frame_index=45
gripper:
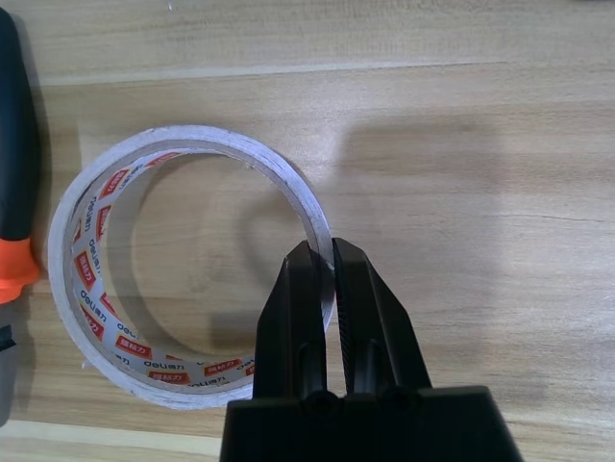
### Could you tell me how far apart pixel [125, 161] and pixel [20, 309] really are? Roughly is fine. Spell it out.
four inches

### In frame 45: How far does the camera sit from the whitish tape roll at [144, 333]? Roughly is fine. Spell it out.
seven inches

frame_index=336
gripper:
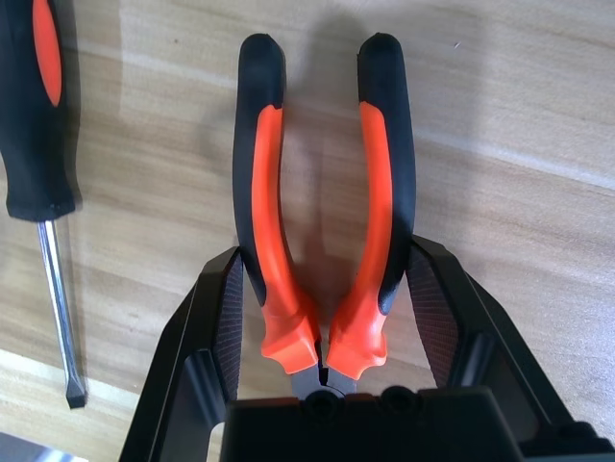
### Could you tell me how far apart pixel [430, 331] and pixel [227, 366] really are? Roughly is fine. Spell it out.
two inches

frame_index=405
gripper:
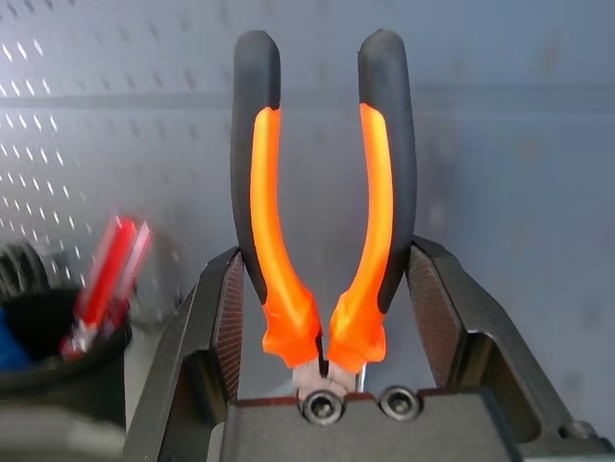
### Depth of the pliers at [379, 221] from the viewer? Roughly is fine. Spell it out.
five inches

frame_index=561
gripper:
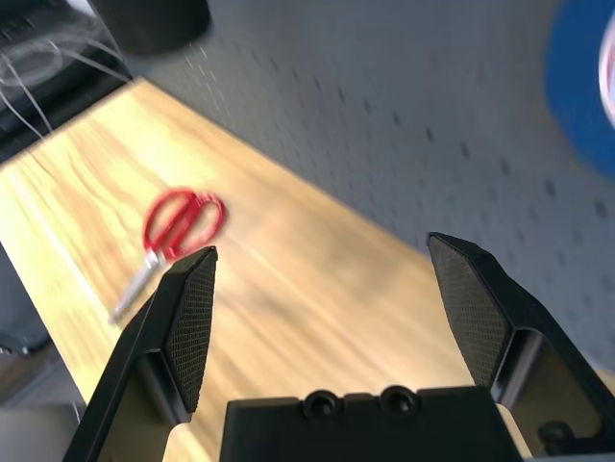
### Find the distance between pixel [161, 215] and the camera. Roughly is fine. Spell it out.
sixteen inches

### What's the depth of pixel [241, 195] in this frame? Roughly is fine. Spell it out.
sixteen inches

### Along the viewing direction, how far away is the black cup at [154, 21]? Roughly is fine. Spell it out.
eight inches

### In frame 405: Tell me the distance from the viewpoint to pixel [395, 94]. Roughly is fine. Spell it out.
four inches

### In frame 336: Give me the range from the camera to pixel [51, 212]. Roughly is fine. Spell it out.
five inches

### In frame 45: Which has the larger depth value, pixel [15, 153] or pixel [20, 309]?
pixel [20, 309]

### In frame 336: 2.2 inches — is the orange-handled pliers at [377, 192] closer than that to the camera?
nope

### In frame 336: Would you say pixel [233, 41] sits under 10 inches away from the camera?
yep

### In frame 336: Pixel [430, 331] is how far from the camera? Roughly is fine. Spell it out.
four inches

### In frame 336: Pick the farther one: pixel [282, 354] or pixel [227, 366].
pixel [282, 354]

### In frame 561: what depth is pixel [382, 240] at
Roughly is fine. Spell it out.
fourteen inches

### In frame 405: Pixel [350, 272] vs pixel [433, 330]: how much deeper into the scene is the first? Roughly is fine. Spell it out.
three inches

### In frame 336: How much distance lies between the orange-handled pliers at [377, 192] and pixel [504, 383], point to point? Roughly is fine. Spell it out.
two inches

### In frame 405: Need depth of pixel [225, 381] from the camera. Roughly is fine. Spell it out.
four inches

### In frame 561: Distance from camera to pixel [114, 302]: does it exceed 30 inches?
nope

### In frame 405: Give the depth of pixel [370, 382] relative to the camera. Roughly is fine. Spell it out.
seven inches

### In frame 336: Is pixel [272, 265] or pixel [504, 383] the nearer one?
pixel [504, 383]

